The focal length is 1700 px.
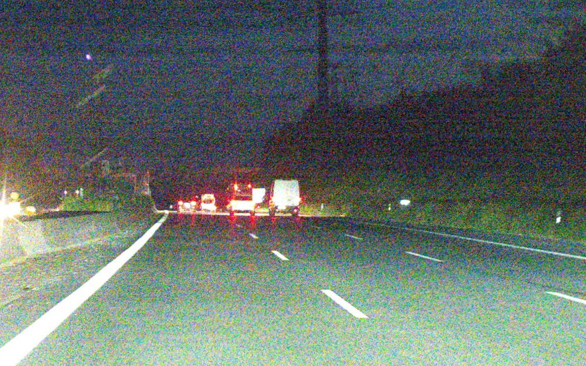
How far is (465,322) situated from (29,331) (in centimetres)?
521

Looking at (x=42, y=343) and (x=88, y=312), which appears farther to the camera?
(x=88, y=312)

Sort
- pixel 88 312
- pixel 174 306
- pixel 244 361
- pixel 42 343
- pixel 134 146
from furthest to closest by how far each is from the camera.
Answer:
pixel 134 146
pixel 174 306
pixel 88 312
pixel 42 343
pixel 244 361

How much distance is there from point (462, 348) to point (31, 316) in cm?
553

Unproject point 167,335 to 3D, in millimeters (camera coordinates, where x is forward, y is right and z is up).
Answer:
(17424, -1292, -1554)

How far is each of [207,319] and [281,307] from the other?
94.0 inches

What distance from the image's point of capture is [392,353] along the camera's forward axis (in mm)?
16071

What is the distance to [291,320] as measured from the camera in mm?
19794

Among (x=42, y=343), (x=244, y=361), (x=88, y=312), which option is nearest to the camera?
(x=244, y=361)

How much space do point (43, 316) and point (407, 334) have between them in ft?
14.3

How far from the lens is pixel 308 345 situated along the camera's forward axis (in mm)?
16705

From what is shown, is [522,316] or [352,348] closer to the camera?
[352,348]

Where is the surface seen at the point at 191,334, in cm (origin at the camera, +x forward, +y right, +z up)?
(1751, -105, -156)

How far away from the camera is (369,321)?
1966 cm

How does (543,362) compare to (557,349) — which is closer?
(543,362)

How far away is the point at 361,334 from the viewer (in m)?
17.9

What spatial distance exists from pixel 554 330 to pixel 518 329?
425 mm

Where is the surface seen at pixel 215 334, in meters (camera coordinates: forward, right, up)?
(17.54, -0.80, -1.56)

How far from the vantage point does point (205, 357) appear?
15317 millimetres

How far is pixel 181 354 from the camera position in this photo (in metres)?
15.5

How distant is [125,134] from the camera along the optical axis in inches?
3105

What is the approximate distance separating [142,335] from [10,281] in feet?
33.7

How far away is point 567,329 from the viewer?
62.7 ft
